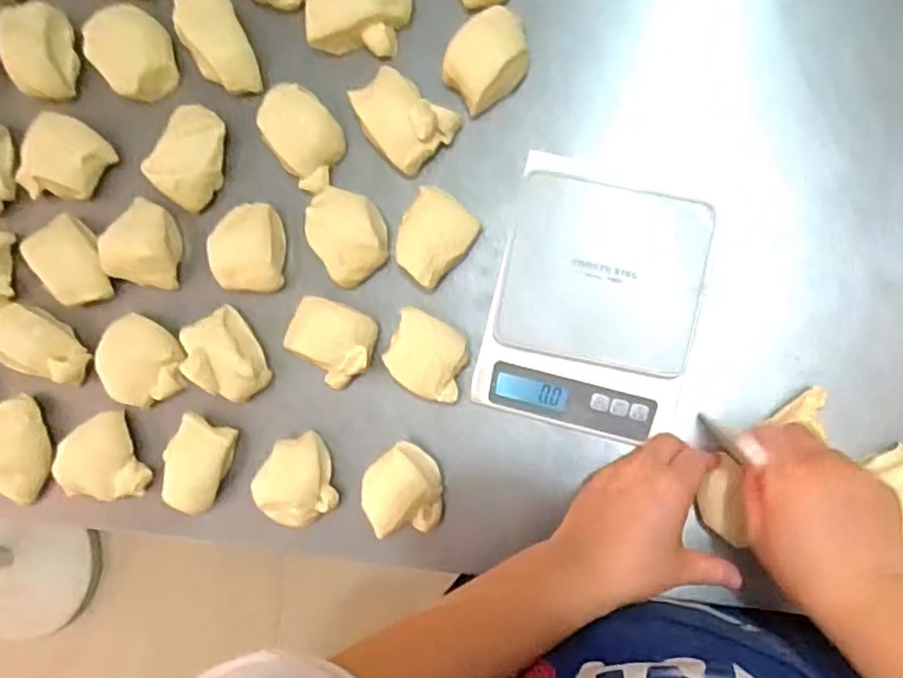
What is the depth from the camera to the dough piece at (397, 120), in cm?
50.0
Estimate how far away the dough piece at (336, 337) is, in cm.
50.7
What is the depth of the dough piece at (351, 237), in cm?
51.1
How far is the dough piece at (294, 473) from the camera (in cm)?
52.6
